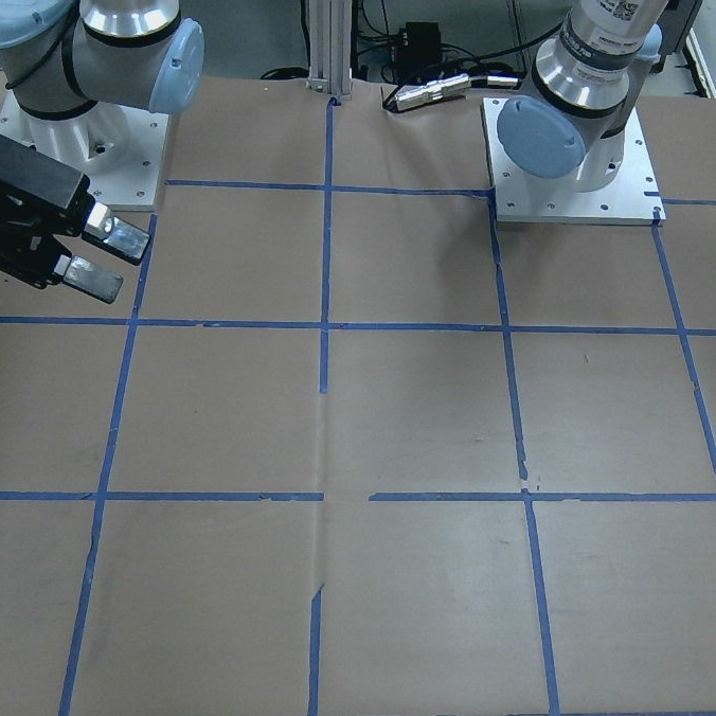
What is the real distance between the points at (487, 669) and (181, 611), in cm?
32.7
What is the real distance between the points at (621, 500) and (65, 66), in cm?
85.8
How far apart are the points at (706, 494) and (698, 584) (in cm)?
10.8
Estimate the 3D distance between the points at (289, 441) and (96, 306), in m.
0.324
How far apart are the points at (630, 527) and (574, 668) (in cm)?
17.8
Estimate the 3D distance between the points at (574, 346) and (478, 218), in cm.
24.6
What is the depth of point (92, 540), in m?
0.808
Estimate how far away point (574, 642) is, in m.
0.784
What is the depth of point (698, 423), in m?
0.924
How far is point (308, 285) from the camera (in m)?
0.998
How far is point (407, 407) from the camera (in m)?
0.911
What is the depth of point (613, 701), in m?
0.755
